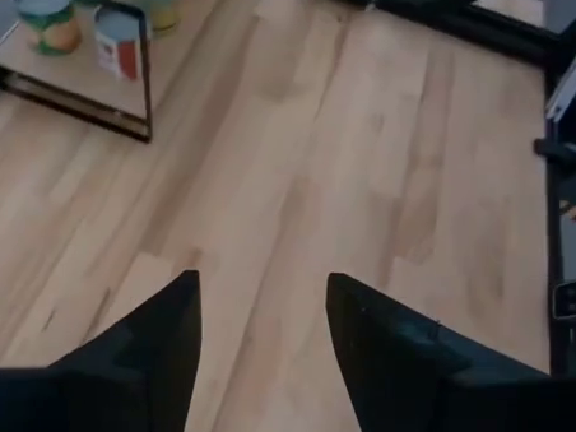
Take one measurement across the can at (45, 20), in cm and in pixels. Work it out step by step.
Actual size: about 5.5 cm
Endpoints: (24, 26), (74, 13)
Size in pixels = sqrt((74 - 24)^2 + (26 - 13)^2) = 52 px
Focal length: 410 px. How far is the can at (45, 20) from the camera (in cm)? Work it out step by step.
Depth = focal length * actual size / size in pixels = 410 * 5.5 / 52 = 43.4 cm
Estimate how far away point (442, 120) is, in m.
0.60
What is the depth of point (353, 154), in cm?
54.6
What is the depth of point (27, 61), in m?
0.47
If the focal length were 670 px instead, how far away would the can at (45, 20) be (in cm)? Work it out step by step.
Depth = focal length * actual size / size in pixels = 670 * 5.5 / 52 = 70.9 cm
